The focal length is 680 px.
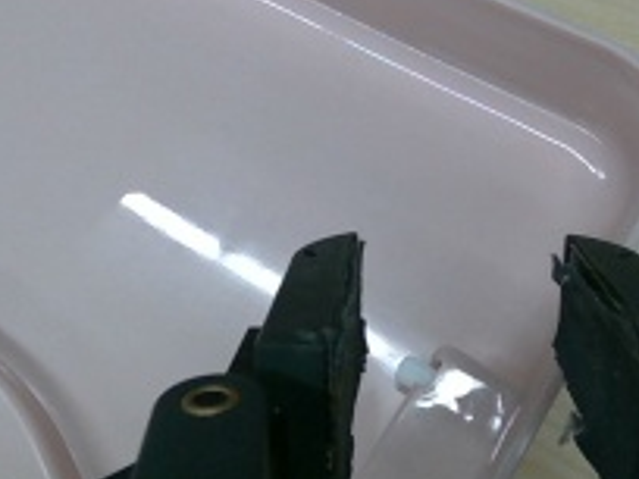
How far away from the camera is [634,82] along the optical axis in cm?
14.4

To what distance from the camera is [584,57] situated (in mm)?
154

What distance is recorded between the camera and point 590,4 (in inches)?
10.17

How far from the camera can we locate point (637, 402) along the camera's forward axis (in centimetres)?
7.2

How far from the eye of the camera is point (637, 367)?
72 mm
